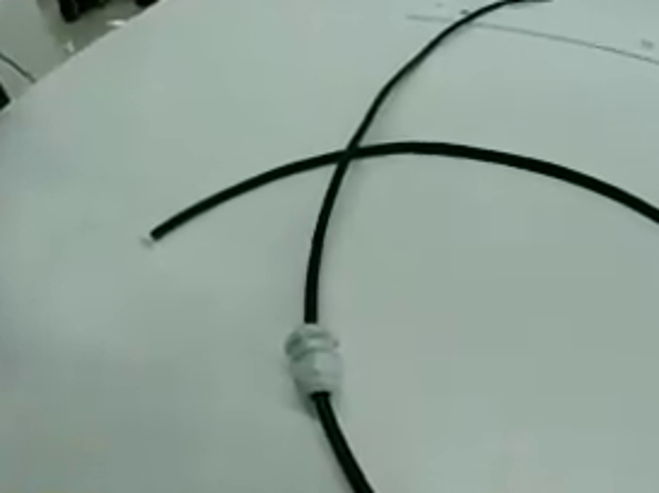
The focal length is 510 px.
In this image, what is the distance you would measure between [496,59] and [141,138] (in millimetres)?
314

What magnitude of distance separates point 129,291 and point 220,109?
198 millimetres

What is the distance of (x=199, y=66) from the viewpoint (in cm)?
49.5

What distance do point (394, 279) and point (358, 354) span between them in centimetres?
4.7

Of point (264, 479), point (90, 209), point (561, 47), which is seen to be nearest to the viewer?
point (264, 479)

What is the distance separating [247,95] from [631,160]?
30.8cm

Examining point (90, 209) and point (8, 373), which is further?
point (90, 209)

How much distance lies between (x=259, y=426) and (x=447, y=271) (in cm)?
11.9

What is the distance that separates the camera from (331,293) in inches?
9.98

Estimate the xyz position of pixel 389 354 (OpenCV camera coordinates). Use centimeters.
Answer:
(2.7, 4.8, 22.3)

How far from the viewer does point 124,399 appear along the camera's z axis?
0.226 m

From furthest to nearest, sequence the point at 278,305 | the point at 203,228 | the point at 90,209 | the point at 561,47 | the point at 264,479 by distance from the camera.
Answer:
1. the point at 561,47
2. the point at 90,209
3. the point at 203,228
4. the point at 278,305
5. the point at 264,479

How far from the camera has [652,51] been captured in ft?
1.320

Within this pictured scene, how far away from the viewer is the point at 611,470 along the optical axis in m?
0.166

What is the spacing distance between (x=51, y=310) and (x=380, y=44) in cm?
36.7

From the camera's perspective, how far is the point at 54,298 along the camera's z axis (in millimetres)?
285

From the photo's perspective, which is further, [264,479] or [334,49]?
[334,49]

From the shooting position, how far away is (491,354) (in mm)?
214

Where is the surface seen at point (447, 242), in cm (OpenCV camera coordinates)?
(6.3, -0.2, 26.6)

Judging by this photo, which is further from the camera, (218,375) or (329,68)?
(329,68)

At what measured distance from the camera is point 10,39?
1579 millimetres

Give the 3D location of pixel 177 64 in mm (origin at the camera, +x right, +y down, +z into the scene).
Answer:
(-163, -202, 516)

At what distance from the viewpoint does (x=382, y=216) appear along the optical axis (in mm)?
288
